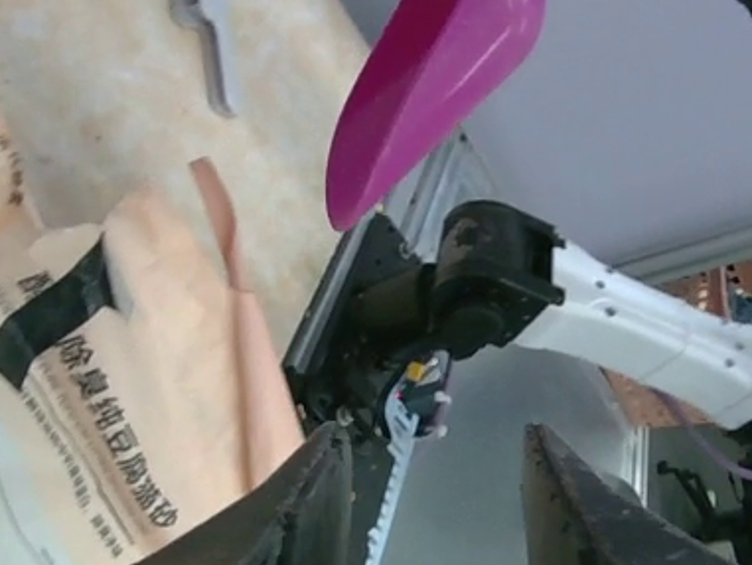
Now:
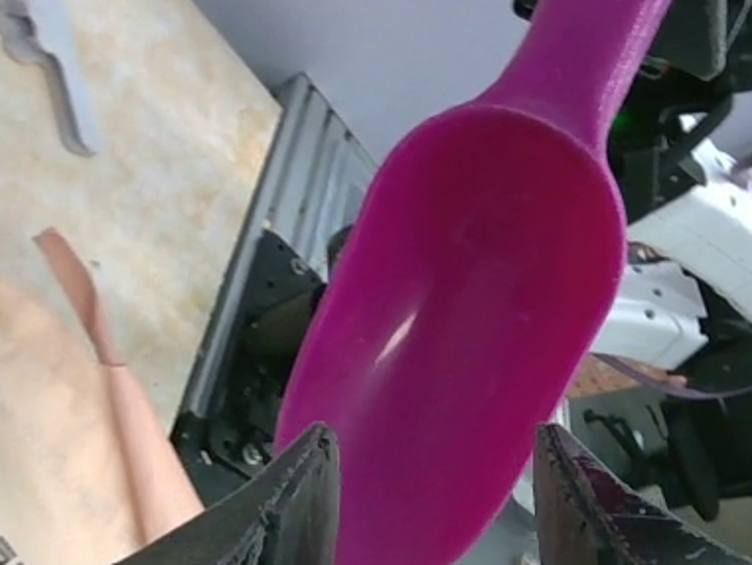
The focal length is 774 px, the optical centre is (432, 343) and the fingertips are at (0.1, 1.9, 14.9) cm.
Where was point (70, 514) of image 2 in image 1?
[185, 421]
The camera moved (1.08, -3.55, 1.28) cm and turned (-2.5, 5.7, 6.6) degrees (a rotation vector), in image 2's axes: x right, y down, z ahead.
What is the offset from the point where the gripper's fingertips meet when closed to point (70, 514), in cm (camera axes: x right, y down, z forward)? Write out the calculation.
In image 1: (185, 421)
Lens distortion: small
Without the rotation = (185, 421) rotated by (2.5, -5.7, -6.6) degrees = (108, 423)
Parallax in y = 423 - 514 = -91 px
Pixels from centre = 423 - 343 = 80 px
Depth = (focal length × move down - pixels from centre × move ahead) / parallax = (774 × (-3.55) - 80 × 1.28) / (-91) = (-2747.7 - 102.4) / (-91) = -2850.1 / (-91) = 31.3 cm
Right of the camera ≈ -14.8 cm
Down from the camera ≈ 7.0 cm
From the fingertips = (right, down, depth) - fingertips = (-14.8, 7.0, 31.3) - (0.1, 1.9, 14.9) = (-14.9, 5.1, 16.4) cm
Between the fingers? no
